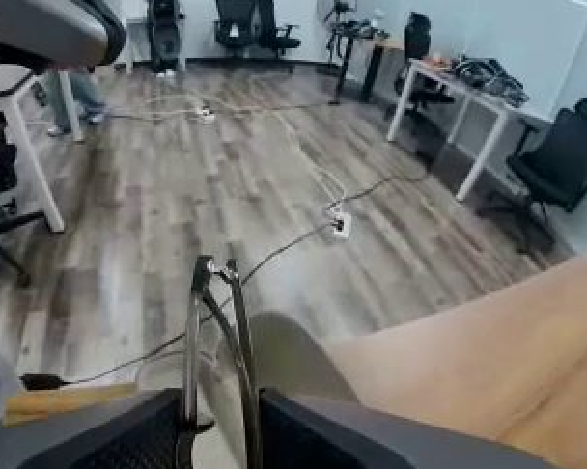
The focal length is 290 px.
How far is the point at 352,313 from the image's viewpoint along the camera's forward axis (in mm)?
1270

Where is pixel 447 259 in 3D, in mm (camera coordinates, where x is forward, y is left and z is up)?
(1685, -903, -139)

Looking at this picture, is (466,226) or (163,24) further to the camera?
(163,24)

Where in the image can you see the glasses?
(219, 406)

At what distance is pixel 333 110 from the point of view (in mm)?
3092

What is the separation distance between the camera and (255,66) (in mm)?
4101

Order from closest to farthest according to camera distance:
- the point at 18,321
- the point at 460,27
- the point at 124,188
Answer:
1. the point at 18,321
2. the point at 124,188
3. the point at 460,27

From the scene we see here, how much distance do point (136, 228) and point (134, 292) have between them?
0.403 meters

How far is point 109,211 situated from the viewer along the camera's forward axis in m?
1.405

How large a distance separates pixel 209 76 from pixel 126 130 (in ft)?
5.986

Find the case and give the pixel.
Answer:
[296, 365]

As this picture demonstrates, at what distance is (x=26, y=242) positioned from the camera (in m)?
1.129

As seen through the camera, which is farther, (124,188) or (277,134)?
(277,134)

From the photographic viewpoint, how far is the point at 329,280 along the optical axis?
1373 mm

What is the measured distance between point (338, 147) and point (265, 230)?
1253 mm

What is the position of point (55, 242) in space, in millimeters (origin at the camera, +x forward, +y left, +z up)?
(1177, 1196, -30)

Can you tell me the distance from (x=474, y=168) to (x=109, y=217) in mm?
2435

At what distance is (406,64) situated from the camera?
2886mm

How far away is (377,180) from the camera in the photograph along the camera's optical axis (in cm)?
215.9
